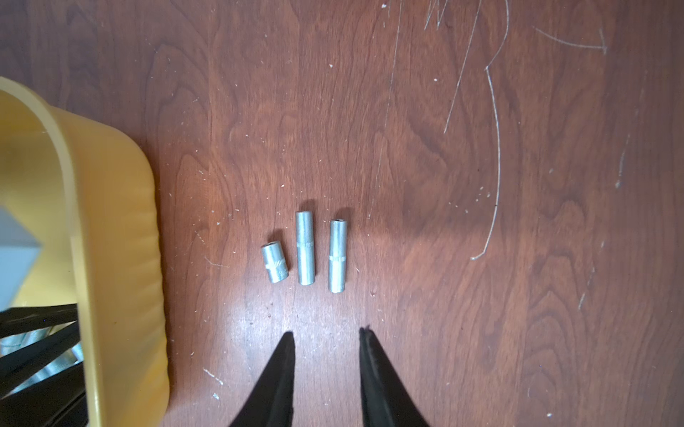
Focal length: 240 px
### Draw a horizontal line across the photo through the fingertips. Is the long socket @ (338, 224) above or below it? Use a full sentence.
The long socket @ (338, 224) appears above the fingertips in the photo.

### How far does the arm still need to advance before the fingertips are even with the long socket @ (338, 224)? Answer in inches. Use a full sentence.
To be level with the long socket @ (338, 224), the gripper must still advance 2.8 in.

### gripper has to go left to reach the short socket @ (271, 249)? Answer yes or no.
yes

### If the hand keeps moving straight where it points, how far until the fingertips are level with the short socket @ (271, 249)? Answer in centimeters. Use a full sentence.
The short socket @ (271, 249) lies ahead of the gripper tips, along the gripper axis, by 6.9 cm.

